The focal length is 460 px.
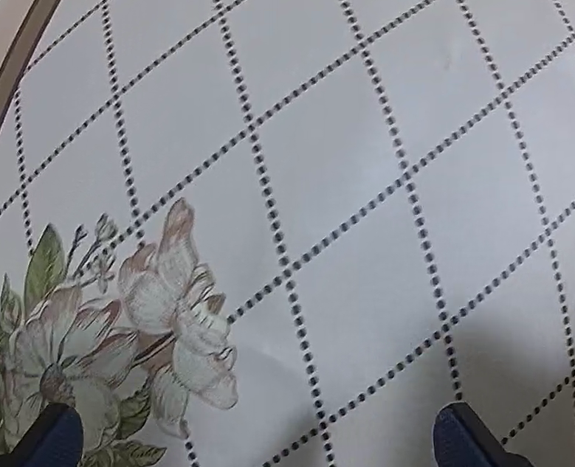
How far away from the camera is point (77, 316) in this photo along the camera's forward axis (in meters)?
0.184

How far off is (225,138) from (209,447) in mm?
131

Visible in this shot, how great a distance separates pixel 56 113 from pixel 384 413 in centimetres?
20.5

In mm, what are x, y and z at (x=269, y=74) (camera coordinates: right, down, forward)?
(-7, -71, 192)

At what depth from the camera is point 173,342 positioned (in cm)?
17.9

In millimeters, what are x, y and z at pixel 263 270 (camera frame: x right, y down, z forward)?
(-9, 15, 181)

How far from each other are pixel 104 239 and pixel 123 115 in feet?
0.191

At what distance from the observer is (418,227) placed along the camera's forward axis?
17.9 cm

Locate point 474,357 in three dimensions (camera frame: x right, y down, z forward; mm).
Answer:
(78, 49, 170)

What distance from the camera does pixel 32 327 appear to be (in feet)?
0.608

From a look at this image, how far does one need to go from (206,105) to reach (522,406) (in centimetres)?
19.0

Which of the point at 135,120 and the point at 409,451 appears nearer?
the point at 409,451

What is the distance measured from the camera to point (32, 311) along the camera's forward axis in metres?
0.186

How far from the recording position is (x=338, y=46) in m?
0.192

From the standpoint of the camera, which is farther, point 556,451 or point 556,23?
point 556,23

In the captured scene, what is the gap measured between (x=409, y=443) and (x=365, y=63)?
163mm

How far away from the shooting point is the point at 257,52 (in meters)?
0.194

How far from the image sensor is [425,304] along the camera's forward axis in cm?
17.5

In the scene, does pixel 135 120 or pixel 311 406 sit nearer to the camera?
pixel 311 406

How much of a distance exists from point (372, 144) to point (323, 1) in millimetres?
76

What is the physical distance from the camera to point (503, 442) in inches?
6.46
